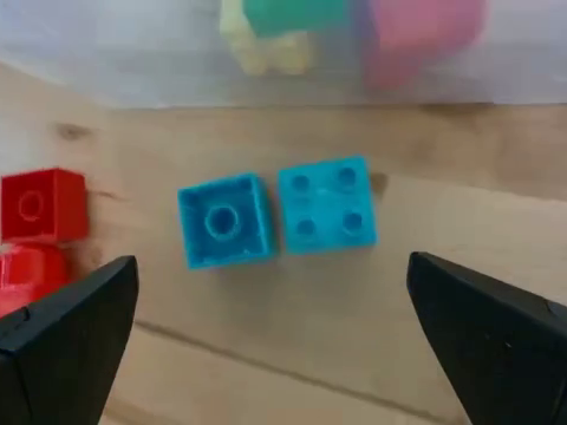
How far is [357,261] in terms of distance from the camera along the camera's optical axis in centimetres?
15.6

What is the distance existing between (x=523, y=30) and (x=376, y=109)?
2.35 inches

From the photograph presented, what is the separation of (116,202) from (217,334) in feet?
0.259

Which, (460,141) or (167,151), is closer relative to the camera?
(460,141)

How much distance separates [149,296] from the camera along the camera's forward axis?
17.0cm

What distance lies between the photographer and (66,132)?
18.8cm

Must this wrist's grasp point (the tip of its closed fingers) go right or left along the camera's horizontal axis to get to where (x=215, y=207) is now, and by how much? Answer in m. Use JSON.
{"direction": "left", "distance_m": 0.026}

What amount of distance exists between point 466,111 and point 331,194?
2.53 inches

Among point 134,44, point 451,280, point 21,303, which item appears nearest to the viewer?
point 451,280

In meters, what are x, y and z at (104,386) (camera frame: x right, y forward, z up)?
(-0.040, 0.082, -0.039)

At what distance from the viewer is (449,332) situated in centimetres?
9.3

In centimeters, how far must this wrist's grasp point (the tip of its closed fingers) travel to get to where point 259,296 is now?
5.5

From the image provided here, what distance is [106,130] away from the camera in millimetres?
183

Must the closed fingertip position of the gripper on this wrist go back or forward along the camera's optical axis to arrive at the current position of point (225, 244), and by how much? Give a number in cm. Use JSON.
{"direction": "forward", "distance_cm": 3.6}

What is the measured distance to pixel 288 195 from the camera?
142mm

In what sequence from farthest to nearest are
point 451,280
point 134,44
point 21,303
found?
1. point 134,44
2. point 21,303
3. point 451,280

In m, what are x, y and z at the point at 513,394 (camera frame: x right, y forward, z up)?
(0.043, 0.076, -0.034)

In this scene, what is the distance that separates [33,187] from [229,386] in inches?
4.87

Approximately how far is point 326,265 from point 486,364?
0.080 meters

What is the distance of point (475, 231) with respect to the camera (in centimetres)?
15.0

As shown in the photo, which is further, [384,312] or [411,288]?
[384,312]

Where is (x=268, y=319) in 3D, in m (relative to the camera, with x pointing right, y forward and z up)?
(-0.006, 0.160, -0.044)

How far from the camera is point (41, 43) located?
0.645ft

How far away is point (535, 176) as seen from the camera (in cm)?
14.8

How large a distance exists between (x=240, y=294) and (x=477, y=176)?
0.104 meters

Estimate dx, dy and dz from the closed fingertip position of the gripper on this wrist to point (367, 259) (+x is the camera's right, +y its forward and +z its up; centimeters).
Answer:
(3.3, 4.6, 0.0)
